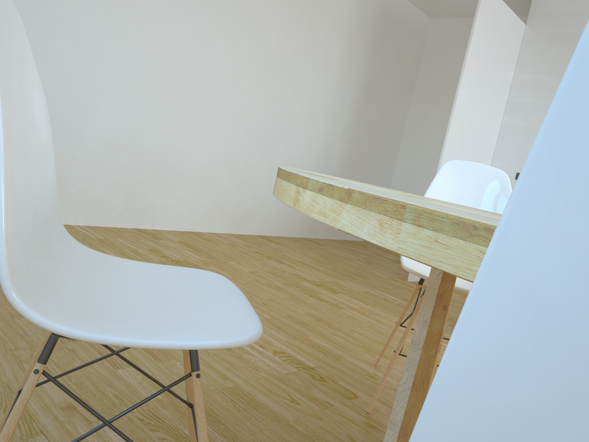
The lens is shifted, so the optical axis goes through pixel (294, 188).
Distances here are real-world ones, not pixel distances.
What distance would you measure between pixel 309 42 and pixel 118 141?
6.62ft

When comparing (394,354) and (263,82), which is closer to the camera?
(394,354)

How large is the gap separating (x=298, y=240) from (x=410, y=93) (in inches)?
93.2

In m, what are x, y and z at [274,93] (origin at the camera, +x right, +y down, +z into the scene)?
(-0.17, -0.83, 4.42)

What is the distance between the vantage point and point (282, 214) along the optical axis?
4804mm

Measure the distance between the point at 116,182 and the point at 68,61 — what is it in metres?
0.85

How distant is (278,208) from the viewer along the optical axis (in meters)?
4.76

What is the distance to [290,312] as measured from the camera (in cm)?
253

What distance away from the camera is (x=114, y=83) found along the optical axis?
11.0 feet

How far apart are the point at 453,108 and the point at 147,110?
231 centimetres

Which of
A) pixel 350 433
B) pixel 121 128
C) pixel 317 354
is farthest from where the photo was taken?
pixel 121 128

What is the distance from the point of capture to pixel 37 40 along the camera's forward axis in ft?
9.77

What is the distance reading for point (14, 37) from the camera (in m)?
0.83

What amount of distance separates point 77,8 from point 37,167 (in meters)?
2.58

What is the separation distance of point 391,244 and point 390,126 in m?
5.28

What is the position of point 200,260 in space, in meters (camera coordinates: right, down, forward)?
(-0.59, 0.45, 3.18)

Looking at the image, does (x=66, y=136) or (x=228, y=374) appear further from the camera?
(x=66, y=136)

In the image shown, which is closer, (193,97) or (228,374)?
(228,374)

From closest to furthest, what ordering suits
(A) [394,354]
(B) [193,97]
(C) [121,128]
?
(A) [394,354]
(C) [121,128]
(B) [193,97]

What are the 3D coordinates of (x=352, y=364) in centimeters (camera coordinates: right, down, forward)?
(23, 70, 205)

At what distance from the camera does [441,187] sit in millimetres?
2053

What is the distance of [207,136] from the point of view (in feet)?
13.1

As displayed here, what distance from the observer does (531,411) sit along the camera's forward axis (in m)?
0.18
